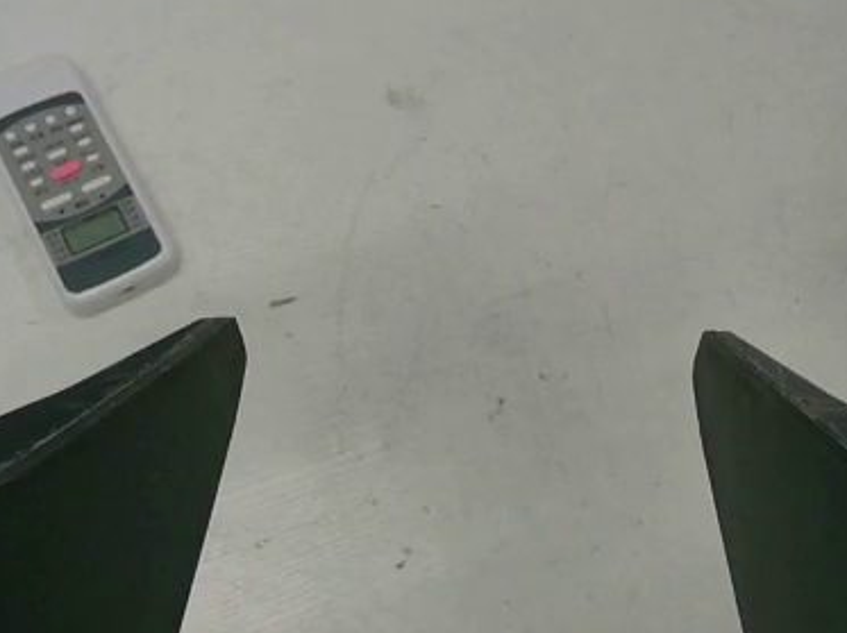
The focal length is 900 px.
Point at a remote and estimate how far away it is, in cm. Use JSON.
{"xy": [107, 250], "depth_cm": 40.6}
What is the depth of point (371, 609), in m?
0.37
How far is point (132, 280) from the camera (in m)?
0.41
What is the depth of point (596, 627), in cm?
38.1
